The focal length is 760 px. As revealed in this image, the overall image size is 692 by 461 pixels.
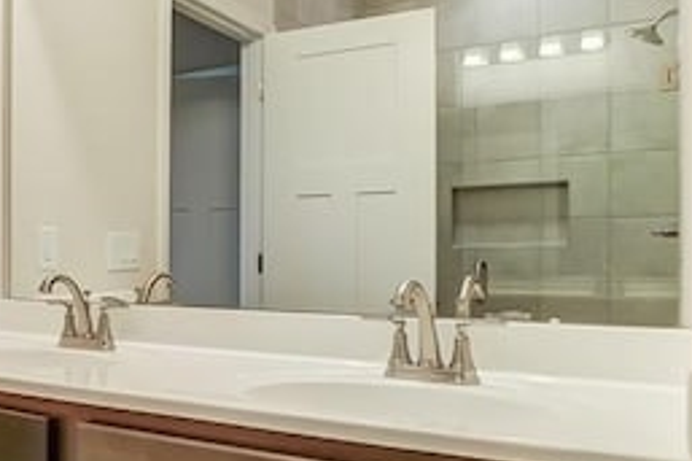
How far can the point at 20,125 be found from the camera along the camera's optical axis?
1.86 metres

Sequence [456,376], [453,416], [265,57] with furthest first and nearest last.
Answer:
[265,57]
[456,376]
[453,416]

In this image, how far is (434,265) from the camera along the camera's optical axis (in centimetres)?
147

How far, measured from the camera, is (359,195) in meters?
1.55

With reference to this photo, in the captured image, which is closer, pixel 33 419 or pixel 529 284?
pixel 33 419

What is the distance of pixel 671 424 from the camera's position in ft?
3.18

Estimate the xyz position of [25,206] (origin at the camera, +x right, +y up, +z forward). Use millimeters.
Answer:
(-836, 64, 1853)

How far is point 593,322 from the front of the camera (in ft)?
4.42

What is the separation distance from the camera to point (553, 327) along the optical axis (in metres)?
1.36

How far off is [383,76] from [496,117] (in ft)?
0.76

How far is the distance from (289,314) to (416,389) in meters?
0.39

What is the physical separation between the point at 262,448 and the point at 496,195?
0.71 m

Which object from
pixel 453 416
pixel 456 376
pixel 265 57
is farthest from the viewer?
pixel 265 57

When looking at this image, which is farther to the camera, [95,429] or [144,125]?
[144,125]

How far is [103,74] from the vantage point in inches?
72.6

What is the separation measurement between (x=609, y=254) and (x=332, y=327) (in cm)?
49

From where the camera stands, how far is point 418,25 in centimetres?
152

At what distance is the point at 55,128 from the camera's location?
187cm

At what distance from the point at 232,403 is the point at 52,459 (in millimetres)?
332

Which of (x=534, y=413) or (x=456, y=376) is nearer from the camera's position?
(x=534, y=413)

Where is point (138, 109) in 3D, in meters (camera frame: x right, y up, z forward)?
(-0.51, 0.29, 1.79)

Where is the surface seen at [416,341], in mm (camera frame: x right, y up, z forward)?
(111, -200, 1424)

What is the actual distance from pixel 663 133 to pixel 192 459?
35.6 inches
